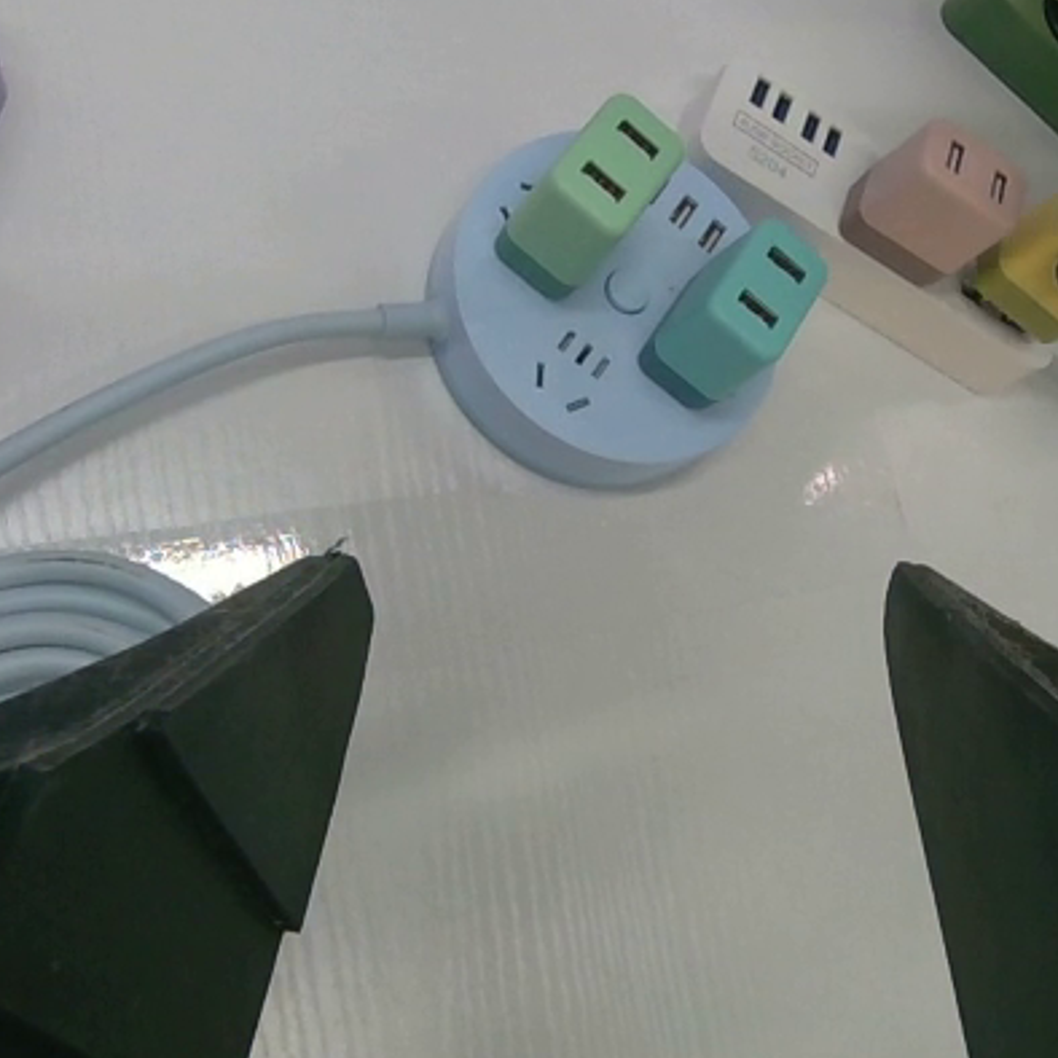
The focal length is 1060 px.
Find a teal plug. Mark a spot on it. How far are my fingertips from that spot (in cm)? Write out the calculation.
Where the fingertips would meet: at (624, 575), depth ≈ 15.0 cm
Teal plug: at (731, 323), depth ≈ 27.3 cm
Forward = object depth - fingertip depth = 27.3 - 15.0 = 12.3 cm
Right of the fingertips ≈ 2.4 cm
Down from the fingertips ≈ -5.2 cm
Straight-line distance = sqrt(forward^2 + right^2 + down^2) = sqrt(12.3^2 + 2.4^2 + (-5.2)^2) = 13.6 cm
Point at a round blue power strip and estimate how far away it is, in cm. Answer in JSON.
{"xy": [541, 371], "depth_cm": 29.7}
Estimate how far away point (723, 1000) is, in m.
0.303
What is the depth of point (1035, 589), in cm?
39.5
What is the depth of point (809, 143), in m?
0.361
